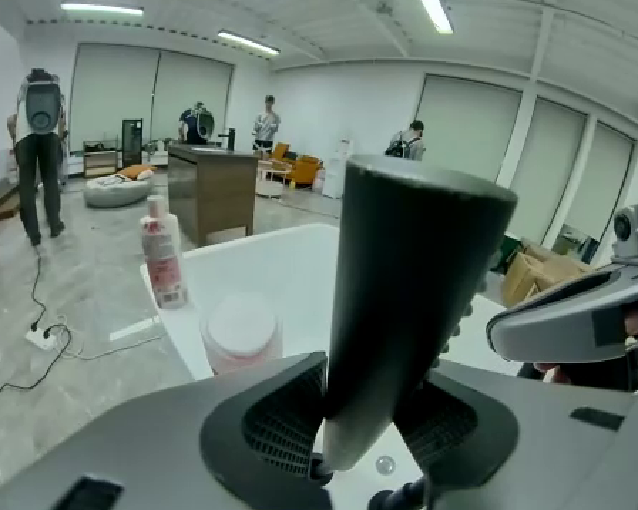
**Question:** Tell me the distance from the viewpoint to the point at (398, 90). A rough figure will do. Reply in plain English.
**Answer:** Seen from the camera, the point at (398, 90) lies at a depth of 295 centimeters.

**Question:** I need to know: is the point at (477, 77) nearer the camera than the point at (244, 126) is? (yes/no)
**Answer:** yes

**Question:** What's the distance from my viewpoint to the point at (477, 66)? A rough figure will do. Reply in plain English.
**Answer:** Looking through the camera, the point at (477, 66) is about 193 centimeters away.

**Question:** What depth does the camera see the point at (352, 71) at? A rough figure will do. Reply in plain English.
**Answer:** From where the picture was taken, the point at (352, 71) is about 336 centimeters away.

**Question:** I'd like the distance from the camera to the point at (517, 91). A rough figure will do. Reply in plain English.
**Answer:** The distance from the camera to the point at (517, 91) is 181 centimeters.

**Question:** Along the viewing direction, how far away is the point at (531, 228)? A rough figure will do. Reply in plain English.
**Answer:** Along the camera's viewing axis, the point at (531, 228) is 223 centimeters out.

**Question:** How far apart, point to point, are the point at (517, 91) and the point at (477, 66)? A rough figure will do. Reply in plain English.
**Answer:** From the point at (517, 91) to the point at (477, 66) it is 70 centimeters.

